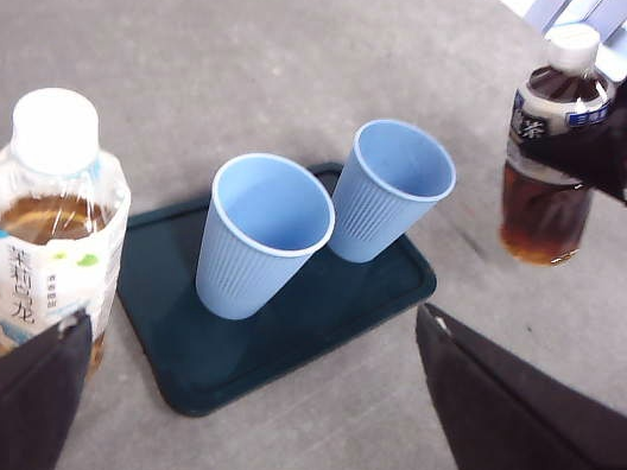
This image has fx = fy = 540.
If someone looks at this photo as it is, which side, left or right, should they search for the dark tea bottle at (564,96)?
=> right
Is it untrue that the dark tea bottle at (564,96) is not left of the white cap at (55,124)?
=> no
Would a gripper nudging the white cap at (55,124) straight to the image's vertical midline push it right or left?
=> right
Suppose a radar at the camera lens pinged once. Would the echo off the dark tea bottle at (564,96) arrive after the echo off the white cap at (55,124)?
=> yes
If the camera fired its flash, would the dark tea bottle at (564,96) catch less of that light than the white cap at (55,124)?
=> yes
